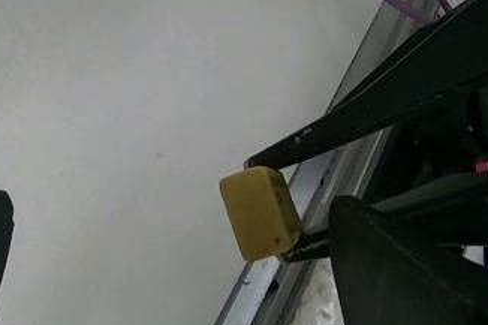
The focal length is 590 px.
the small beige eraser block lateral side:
Right
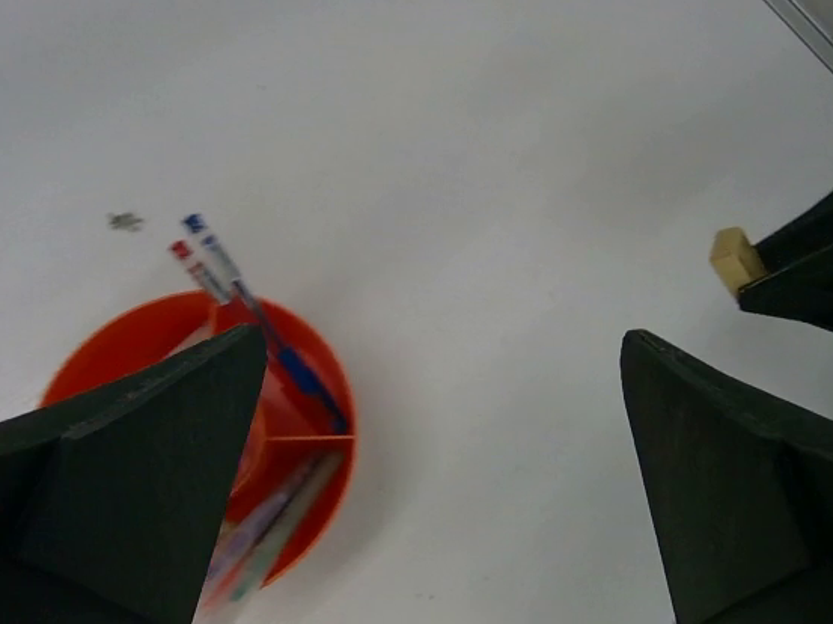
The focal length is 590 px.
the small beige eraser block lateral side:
Right
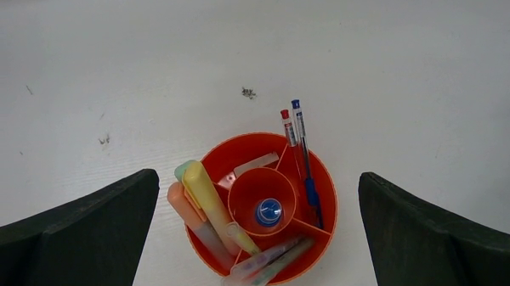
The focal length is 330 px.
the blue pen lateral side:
Right
